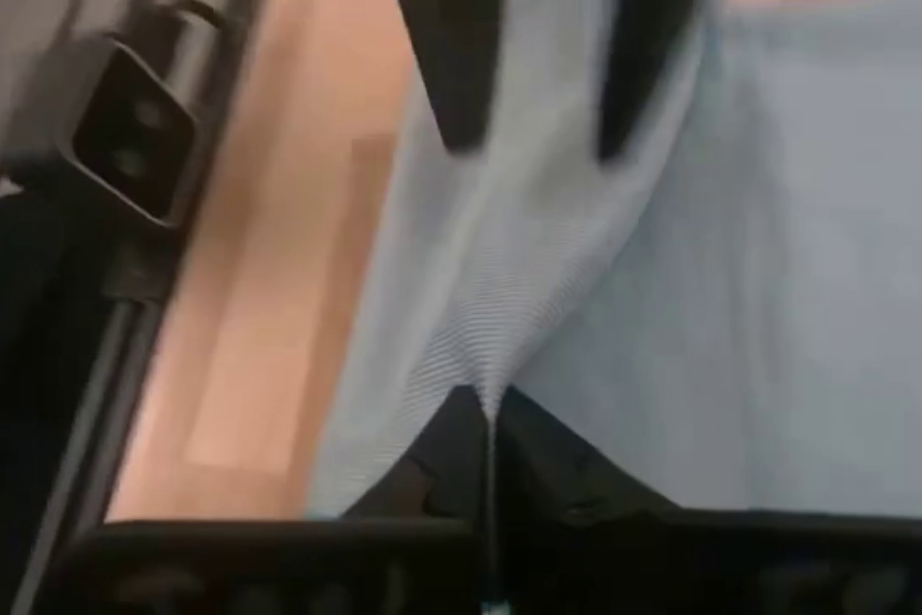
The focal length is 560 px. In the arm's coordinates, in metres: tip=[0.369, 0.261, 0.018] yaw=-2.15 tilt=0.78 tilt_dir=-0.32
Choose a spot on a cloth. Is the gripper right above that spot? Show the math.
Cloth: pixel (748, 366)
Going straight down, the gripper lands at: (497, 434)
Offset right in the image ≈ 0.061 m
Offset up in the image ≈ 0.013 m
Image right, in the arm's axes = (cos(yaw), sin(yaw)) = (cos(-2.15), sin(-2.15)) = (-0.547, -0.837)
Image up, in the arm's axes = (-sin(yaw), cos(yaw)) = (0.837, -0.547)
Move = offset right × image right + offset up × image up = 0.061 × (-0.547, -0.837) + 0.013 × (0.837, -0.547) = (-0.022, -0.058) m
Goal = tip + move = (0.369, 0.261) + (-0.022, -0.058) = (0.347, 0.203) m
Distance to move = √((-0.022)² + (-0.058)²) = 0.062 m
Lined up (within 0.02 m)? 0.062 ≥ 0.02, so no
